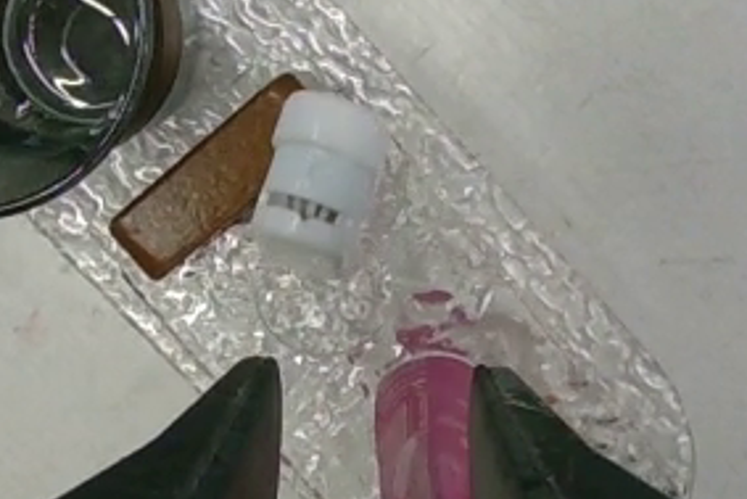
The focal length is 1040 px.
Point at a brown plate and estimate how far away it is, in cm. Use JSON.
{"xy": [196, 186], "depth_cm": 25.0}
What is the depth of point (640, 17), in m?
0.325
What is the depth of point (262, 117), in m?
0.247
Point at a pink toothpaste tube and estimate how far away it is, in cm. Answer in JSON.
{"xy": [421, 495], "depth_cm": 20.1}
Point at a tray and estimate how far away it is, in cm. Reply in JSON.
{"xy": [584, 331], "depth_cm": 33.9}
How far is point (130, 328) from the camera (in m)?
0.341
